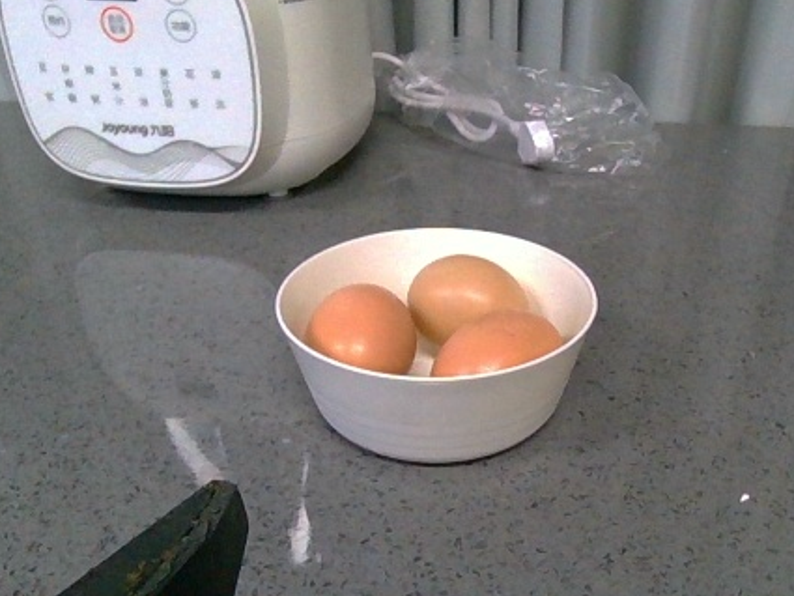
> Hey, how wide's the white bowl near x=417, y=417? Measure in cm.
Just about 9.6 cm.
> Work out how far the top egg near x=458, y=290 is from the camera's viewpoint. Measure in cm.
29.3 cm.
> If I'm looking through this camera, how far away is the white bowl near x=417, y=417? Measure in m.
Approximately 0.242 m.
